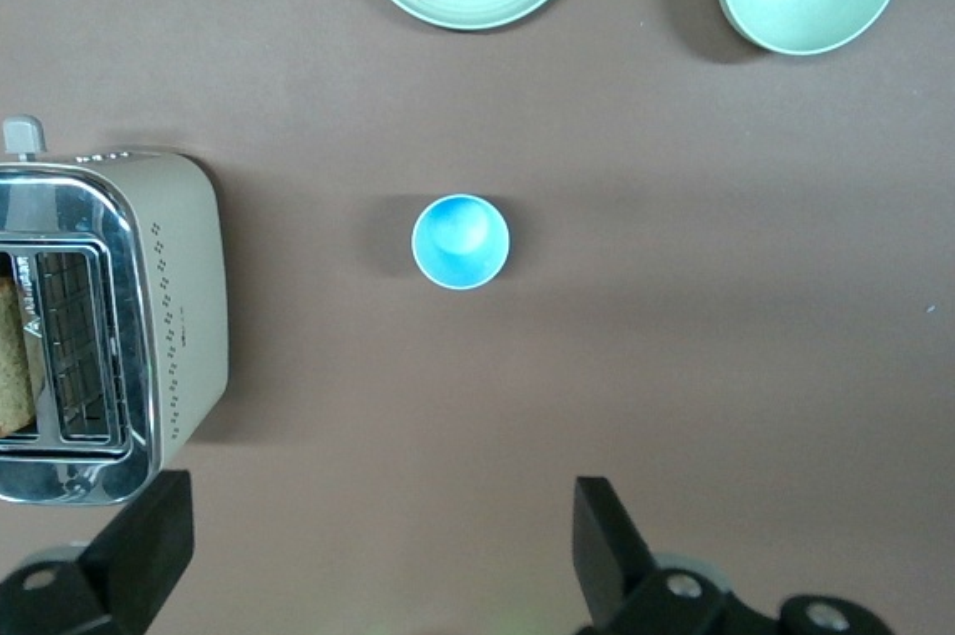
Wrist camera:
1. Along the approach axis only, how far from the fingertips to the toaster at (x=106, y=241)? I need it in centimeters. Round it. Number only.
27
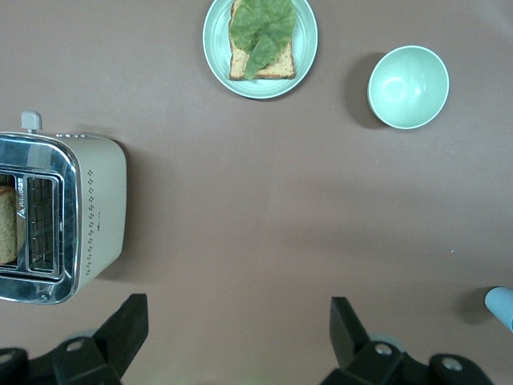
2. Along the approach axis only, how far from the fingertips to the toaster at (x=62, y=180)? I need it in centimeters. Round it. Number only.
27
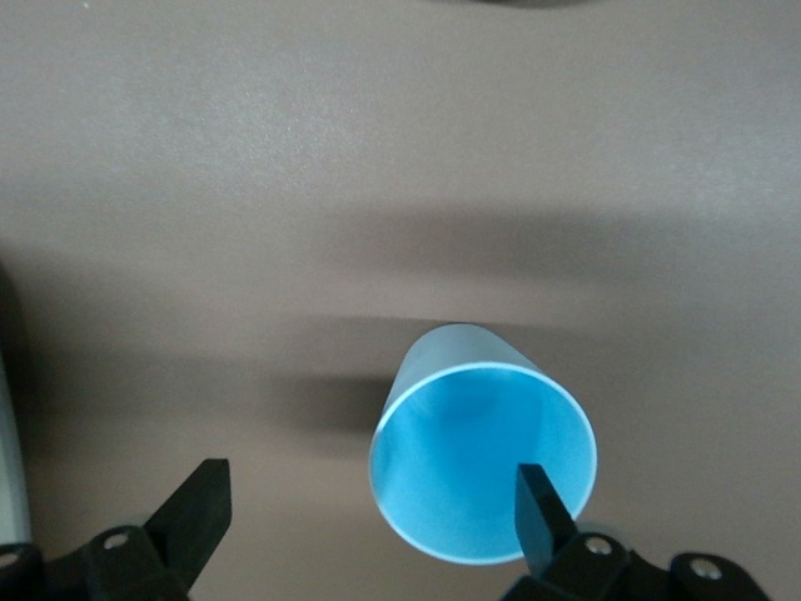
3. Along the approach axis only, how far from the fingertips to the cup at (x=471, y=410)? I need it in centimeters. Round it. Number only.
8
